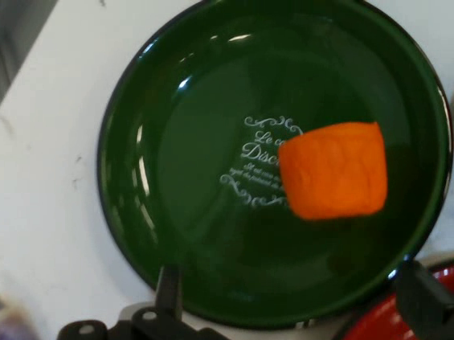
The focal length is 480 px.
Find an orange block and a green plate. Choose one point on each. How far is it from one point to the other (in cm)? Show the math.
Orange block: at (333, 165), depth ≈ 26.6 cm
Green plate: at (239, 76), depth ≈ 35.2 cm
Offset in the image plane ≈ 8.2 cm
Depth offset = 35.2 - 26.6 = 8.6 cm
Total distance = sqrt(offset in the image plane^2 + depth offset^2) = sqrt(8.2^2 + 8.6^2) = 11.9 cm
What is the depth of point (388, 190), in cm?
30.5
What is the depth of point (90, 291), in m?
0.358
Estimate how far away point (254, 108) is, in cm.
34.5
